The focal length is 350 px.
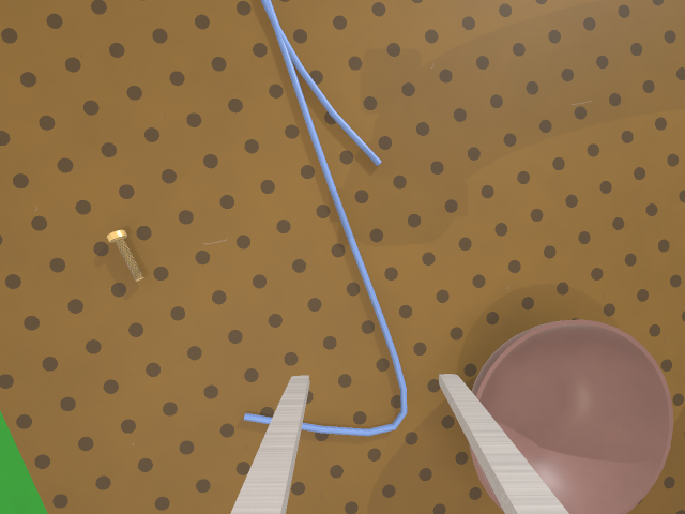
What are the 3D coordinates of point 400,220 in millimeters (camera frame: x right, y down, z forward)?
(44, -28, 263)

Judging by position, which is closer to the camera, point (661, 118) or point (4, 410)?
point (4, 410)

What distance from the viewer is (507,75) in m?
0.268

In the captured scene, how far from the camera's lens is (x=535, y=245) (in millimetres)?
273

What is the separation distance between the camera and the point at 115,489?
0.250 m

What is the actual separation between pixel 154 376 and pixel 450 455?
22.9 centimetres

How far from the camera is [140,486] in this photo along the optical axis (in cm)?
25.1

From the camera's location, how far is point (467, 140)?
0.873 ft

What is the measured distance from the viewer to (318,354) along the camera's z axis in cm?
26.0

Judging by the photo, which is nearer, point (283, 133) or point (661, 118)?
point (283, 133)

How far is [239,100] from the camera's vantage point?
251mm

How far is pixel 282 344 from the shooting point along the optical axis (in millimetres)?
258

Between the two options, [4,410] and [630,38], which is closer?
[4,410]

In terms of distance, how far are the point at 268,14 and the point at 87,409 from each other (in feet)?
1.004

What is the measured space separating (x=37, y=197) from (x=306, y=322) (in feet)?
0.669

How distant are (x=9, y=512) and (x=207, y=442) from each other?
1326 millimetres

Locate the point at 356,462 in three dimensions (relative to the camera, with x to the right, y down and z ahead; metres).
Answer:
(0.011, 0.155, 0.265)
